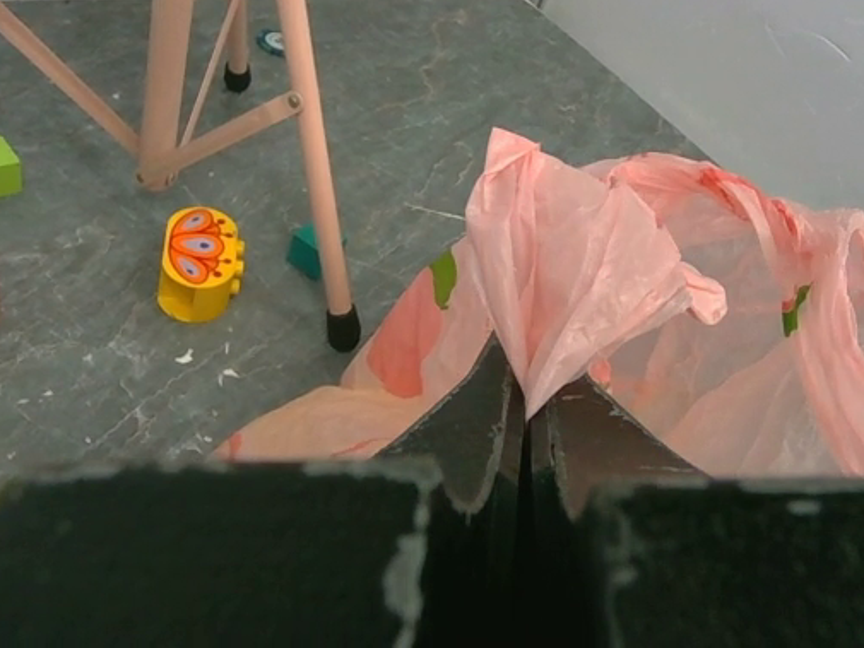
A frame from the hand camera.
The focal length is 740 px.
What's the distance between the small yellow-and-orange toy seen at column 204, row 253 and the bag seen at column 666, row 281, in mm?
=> Estimated: 374 mm.
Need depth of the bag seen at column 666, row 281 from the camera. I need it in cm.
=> The depth is 10.9 cm.
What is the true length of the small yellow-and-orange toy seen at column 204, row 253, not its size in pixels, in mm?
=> It's 69 mm long.
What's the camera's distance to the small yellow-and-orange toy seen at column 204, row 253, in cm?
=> Depth: 41.9 cm.
